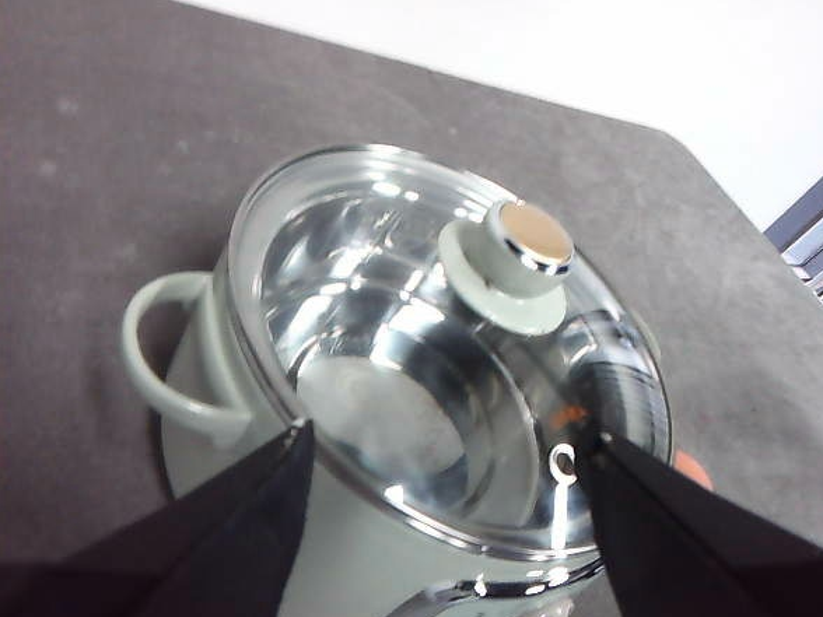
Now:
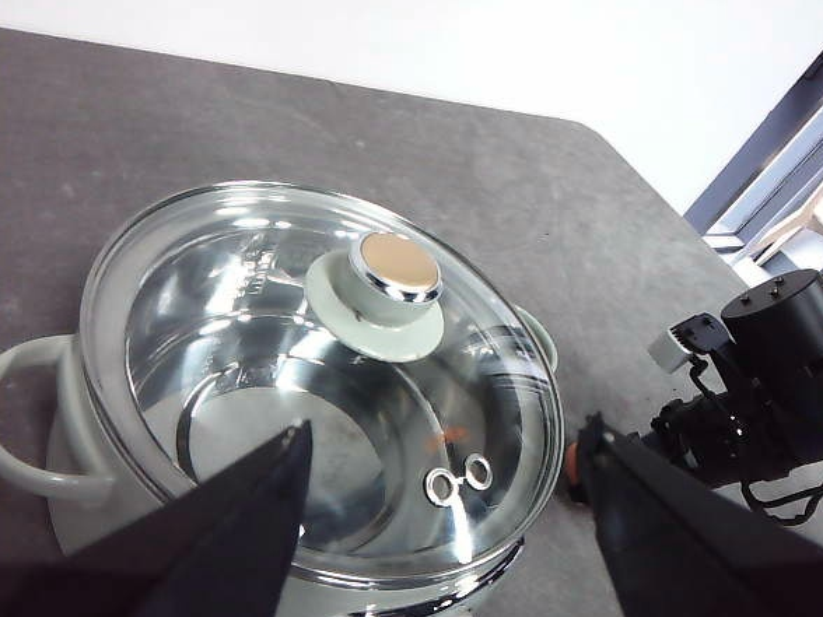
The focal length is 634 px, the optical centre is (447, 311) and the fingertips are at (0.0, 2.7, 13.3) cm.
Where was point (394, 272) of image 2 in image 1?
[530, 240]
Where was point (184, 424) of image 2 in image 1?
[292, 379]
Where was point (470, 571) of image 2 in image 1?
[563, 561]
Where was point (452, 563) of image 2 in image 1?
[549, 547]
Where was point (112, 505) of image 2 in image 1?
[243, 444]
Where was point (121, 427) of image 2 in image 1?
[264, 361]
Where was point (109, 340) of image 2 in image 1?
[251, 278]
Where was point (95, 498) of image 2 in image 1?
[228, 435]
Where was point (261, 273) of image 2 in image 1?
[380, 242]
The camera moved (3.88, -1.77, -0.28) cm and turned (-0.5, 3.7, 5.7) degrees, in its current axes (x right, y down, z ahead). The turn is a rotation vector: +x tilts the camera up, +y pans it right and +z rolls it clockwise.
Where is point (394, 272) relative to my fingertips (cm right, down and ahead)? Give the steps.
In image 1: (530, 240)
Lens distortion: small
With the camera's turn undone = (530, 240) rotated by (0.5, -3.7, -5.7) degrees = (481, 229)
Disparity in x = 481 - 394 = 87 px
Pixels from centre = 481 - 447 = 34 px
Depth = (focal length · move right - pixels from centre · move ahead) / disparity = (634 · 3.88 - 34 · (-0.28)) / 87 = (2459.92 - (-9.52)) / 87 = 2469.44 / 87 = 28.4 cm
Right of the camera = (x - centre x) · depth / focal length = (394 - 447) · 28.4 / 634 = -2.4 cm
Down from the camera = (y - centre y) · depth / focal length = (272 - 311) · 28.4 / 634 = -1.7 cm
Offset = (right, down, depth) - fingertips = (-2.4, -1.7, 28.4) - (0.0, 2.7, 13.3) = (-2.4, -4.4, 15.1) cm
Would closing now pinch that exact spot? no
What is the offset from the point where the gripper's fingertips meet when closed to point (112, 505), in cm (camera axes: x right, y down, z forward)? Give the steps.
In image 1: (243, 444)
Lens distortion: small
With the camera's turn undone = (243, 444) rotated by (0.5, -3.7, -5.7) degrees = (212, 463)
Disparity in x = 212 - 112 = 100 px
Pixels from centre = 212 - 447 = -235 px
Depth = (focal length · move right - pixels from centre · move ahead) / disparity = (634 · 3.88 - (-235) · (-0.28)) / 100 = (2459.92 - 65.8) / 100 = 2394.12 / 100 = 23.9 cm
Right of the camera = (x - centre x) · depth / focal length = (112 - 447) · 23.9 / 634 = -12.6 cm
Down from the camera = (y - centre y) · depth / focal length = (505 - 311) · 23.9 / 634 = 7.3 cm
Offset = (right, down, depth) - fingertips = (-12.6, 7.3, 23.9) - (0.0, 2.7, 13.3) = (-12.6, 4.6, 10.6) cm
Would closing now pinch that exact spot? no
